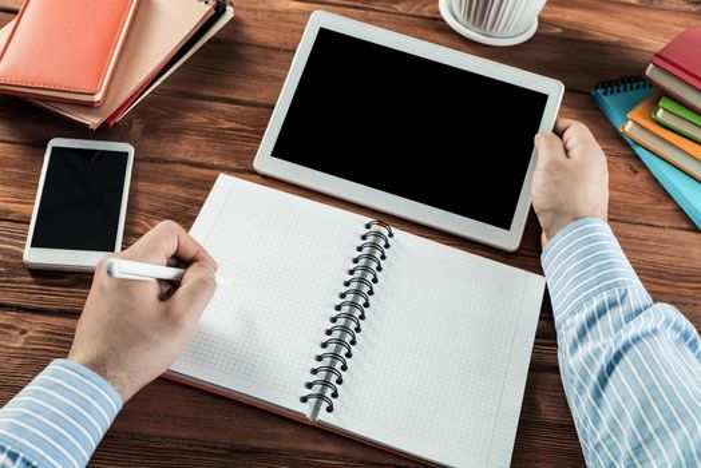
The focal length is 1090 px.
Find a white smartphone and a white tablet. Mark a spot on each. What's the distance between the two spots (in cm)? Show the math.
White smartphone: at (79, 205), depth ≈ 96.0 cm
White tablet: at (410, 130), depth ≈ 101.6 cm
Offset in the image plane ≈ 30.2 cm
Depth offset = 101.6 - 96.0 = 5.6 cm
Straight-line distance = sqrt(offset in the image plane^2 + depth offset^2) = sqrt(30.2^2 + 5.6^2) = 30.7 cm
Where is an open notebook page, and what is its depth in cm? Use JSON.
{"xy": [268, 290], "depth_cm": 94.5}
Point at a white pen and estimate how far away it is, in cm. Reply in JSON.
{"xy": [149, 272], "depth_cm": 85.5}
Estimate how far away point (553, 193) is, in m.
0.980
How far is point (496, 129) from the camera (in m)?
1.015
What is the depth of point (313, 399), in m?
0.902
